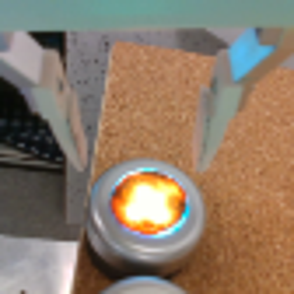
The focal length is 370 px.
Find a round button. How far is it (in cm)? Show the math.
Pixel: (148, 204)
Opposite edges: (105, 175), (186, 256)
Apparent span = sqrt((186 - 105)^2 + (256 - 175)^2) = 115 px
Physical span: about 6.4 cm
Depth = focal length * physical span / apparent span = 370 * 6.4 / 115 = 20.6 cm
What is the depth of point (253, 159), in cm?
29.3
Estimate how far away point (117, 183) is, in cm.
20.9
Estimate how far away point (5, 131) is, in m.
1.730
